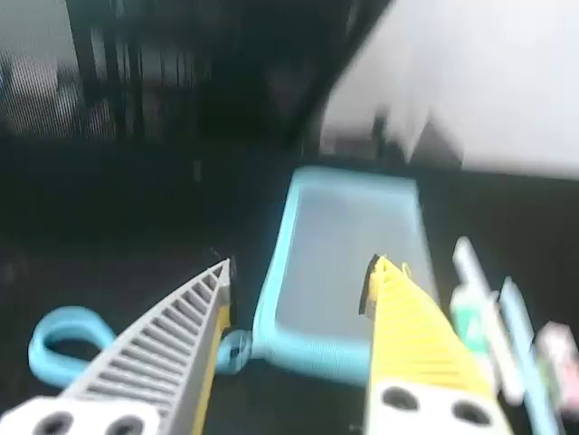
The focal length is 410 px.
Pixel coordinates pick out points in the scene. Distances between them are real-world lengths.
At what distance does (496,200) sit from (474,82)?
68.3cm

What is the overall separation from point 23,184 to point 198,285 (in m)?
0.368

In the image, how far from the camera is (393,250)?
388 millimetres

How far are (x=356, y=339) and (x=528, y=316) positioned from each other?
15.6 centimetres

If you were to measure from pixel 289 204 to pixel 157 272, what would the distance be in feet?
0.496

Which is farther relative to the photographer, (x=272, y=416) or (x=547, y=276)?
(x=547, y=276)

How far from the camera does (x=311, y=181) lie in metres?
0.462

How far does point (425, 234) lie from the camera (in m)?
0.414

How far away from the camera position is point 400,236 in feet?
1.331

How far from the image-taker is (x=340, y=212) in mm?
424

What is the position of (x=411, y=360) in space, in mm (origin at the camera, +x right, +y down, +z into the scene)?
(28, 31, 87)

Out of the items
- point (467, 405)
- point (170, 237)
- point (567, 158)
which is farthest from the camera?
point (567, 158)

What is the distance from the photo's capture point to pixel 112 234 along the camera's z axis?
364mm

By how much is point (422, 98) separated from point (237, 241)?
1030 millimetres

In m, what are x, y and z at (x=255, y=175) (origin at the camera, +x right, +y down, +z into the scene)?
(-0.028, -0.042, 0.465)

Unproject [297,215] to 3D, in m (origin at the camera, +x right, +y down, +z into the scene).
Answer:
(0.017, 0.003, 0.412)

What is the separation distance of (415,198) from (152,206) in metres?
0.284

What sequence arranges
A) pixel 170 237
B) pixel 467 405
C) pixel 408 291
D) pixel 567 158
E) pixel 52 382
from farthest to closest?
1. pixel 567 158
2. pixel 170 237
3. pixel 52 382
4. pixel 408 291
5. pixel 467 405

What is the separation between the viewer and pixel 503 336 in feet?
1.040

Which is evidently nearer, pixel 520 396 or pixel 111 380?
pixel 111 380

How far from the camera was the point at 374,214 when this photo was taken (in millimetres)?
428

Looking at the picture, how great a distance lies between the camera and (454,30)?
42.57 inches

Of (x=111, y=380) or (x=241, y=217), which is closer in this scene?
(x=111, y=380)
